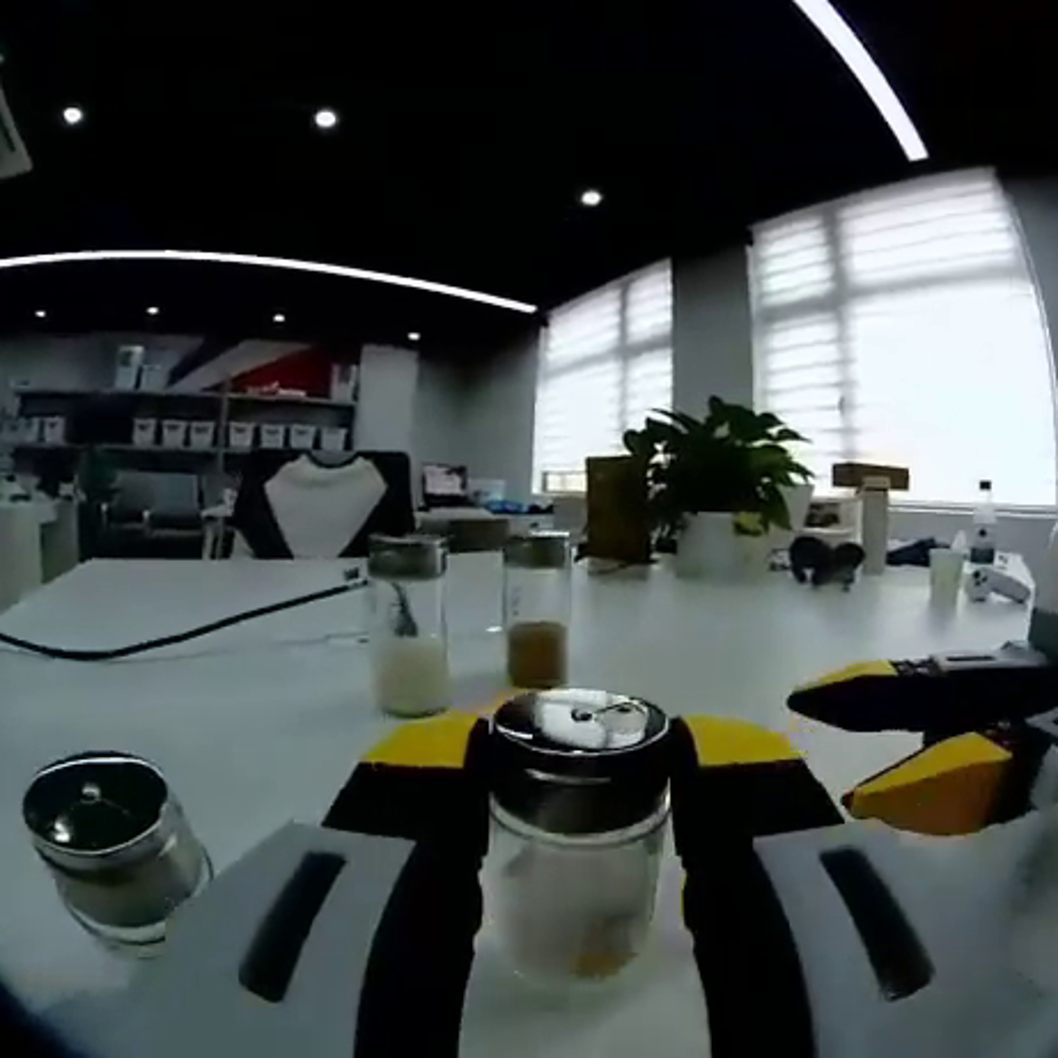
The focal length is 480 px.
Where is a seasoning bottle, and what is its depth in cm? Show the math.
Pixel: (535, 558)
Edges: (503, 610), (570, 610)
Size in the image = 570 − 503 = 67 px
Physical size ≈ 5.2 cm
Depth = focal length × physical size ÷ size in the image = 480 × 5.2 ÷ 67 = 37.3 cm
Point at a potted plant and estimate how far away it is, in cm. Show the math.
Pixel: (719, 471)
Edges: (706, 419), (754, 570)
Size in the image = √((754 − 706)² + (570 − 419)²) = 158 px
Physical size ≈ 32.1 cm
Depth = focal length × physical size ÷ size in the image = 480 × 32.1 ÷ 158 = 97.5 cm
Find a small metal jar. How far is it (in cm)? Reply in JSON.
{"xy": [577, 758], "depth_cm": 9.0}
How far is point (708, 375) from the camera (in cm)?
286.9
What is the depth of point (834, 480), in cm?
165.2
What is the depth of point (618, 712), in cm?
10.8
